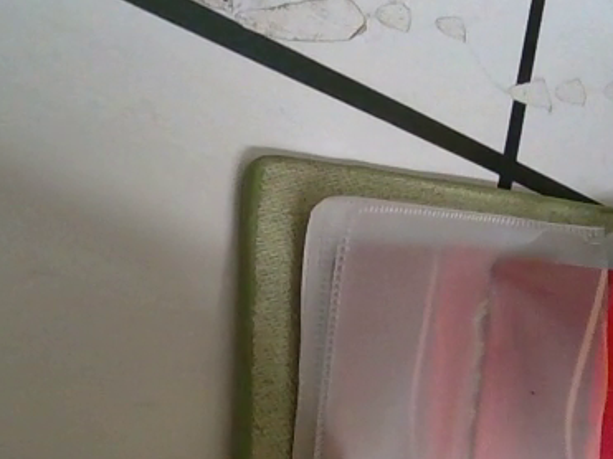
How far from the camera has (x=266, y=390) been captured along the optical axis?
3.57 inches

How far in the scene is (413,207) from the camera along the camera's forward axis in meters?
0.103

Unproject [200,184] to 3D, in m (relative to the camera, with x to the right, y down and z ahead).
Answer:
(-0.014, -0.006, 0.087)

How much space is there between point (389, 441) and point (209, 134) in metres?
0.053

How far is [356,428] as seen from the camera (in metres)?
0.095

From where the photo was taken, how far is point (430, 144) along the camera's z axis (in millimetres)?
110

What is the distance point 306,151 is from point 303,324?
2.5cm

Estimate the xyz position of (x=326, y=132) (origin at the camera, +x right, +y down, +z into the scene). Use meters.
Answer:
(0.003, -0.014, 0.098)

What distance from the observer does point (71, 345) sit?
77 mm

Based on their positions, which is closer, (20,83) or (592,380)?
(20,83)

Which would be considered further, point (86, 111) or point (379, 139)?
point (379, 139)

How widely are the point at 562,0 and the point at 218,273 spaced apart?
91 mm

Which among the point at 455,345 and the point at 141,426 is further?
the point at 455,345

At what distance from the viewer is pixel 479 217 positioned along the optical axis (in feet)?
0.361

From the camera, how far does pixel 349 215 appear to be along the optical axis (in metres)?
0.097

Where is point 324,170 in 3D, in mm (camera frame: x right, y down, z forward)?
(3, -9, 97)

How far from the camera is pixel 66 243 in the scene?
0.077 meters

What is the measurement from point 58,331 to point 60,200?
1.5cm

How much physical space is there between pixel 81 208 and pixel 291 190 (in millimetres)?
29

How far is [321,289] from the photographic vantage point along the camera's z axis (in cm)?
9.4
